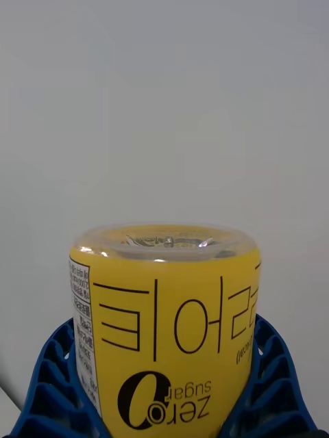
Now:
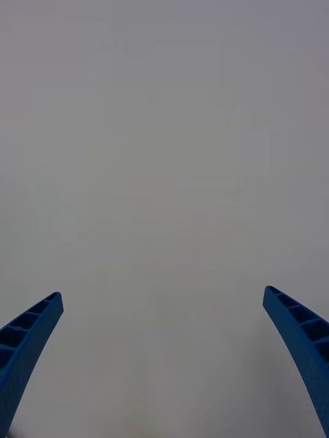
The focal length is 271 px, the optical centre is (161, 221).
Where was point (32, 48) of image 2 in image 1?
[40, 63]
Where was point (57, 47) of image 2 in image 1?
[63, 61]
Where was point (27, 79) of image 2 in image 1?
[36, 93]
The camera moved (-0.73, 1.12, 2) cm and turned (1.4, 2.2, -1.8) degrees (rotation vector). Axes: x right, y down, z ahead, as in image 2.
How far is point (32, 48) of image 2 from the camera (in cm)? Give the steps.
In image 1: (40, 63)
Lens distortion: too large to triangulate
Estimated depth ~ 34.5 cm
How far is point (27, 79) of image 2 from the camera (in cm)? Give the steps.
In image 1: (36, 93)
Lens distortion: small
Corrected for the turn = (36, 93) rotated by (-1.4, -2.2, 1.8) degrees = (29, 95)
Shift in y = 95 - 79 = 16 px
Pixels from centre = 95 - 221 = -126 px
Depth = (focal length * move down - pixels from centre * move ahead) / shift = (271 * 1.12 - (-126) * 2) / 16 = (303.52 - (-252)) / 16 = 555.52 / 16 = 34.7 cm
